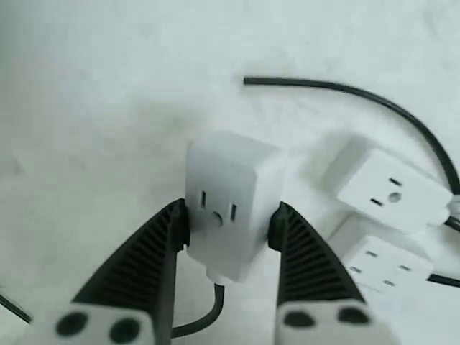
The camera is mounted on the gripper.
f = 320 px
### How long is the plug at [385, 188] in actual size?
5.9 centimeters

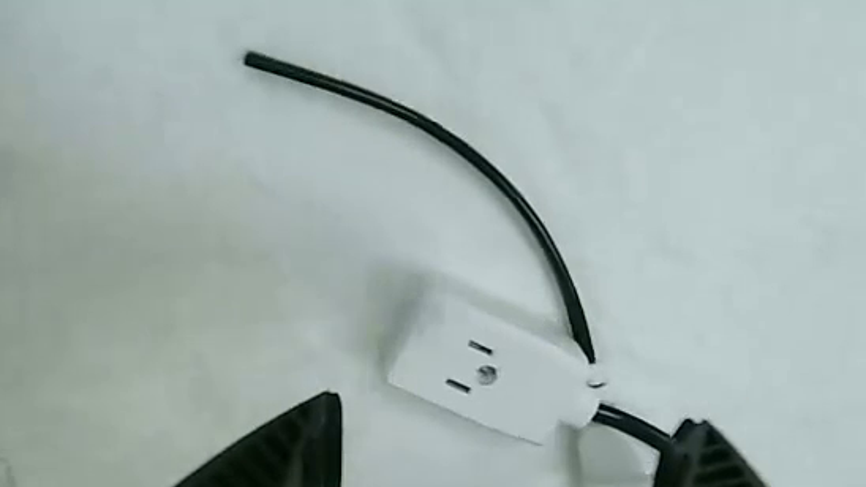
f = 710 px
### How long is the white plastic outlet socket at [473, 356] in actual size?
5.6 centimeters

